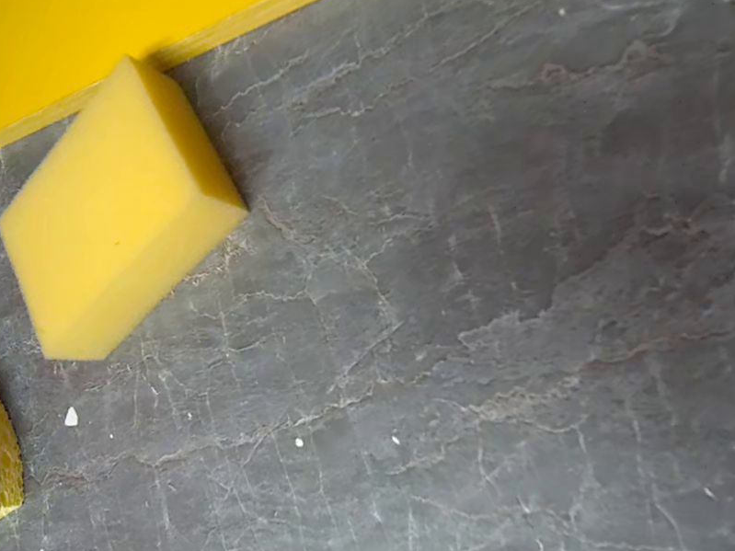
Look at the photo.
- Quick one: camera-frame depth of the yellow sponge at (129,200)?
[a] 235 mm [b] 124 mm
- a
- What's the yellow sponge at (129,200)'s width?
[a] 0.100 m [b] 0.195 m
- a
